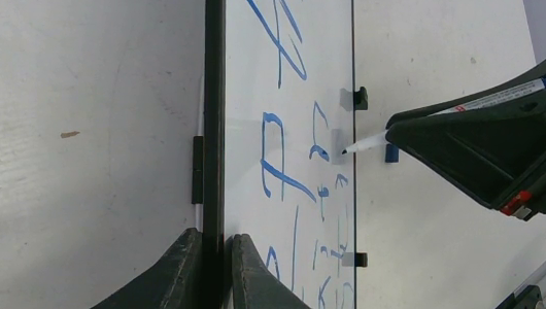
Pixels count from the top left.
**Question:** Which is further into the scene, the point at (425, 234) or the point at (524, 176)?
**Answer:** point at (425, 234)

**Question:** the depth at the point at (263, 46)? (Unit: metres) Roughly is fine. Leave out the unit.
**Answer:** 0.18

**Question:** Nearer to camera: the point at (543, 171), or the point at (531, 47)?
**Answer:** point at (543, 171)

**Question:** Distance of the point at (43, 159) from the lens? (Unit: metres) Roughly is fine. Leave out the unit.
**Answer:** 0.28

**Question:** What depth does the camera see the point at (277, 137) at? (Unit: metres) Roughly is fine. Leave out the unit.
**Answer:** 0.19

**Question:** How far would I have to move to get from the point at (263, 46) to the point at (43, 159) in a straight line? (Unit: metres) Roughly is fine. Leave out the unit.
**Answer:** 0.18

